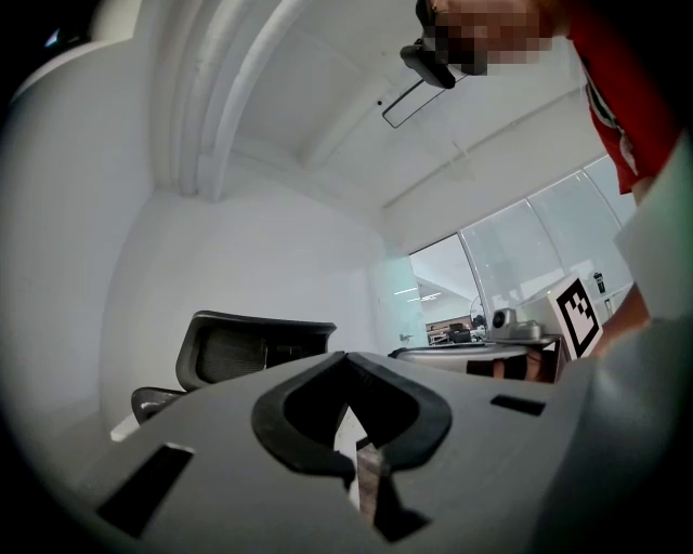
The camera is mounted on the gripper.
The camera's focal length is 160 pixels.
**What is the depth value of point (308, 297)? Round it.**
1.5 m.

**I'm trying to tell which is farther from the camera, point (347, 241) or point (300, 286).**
Point (347, 241).

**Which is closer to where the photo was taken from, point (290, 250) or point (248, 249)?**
Point (248, 249).

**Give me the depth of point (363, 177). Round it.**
2.6 m.

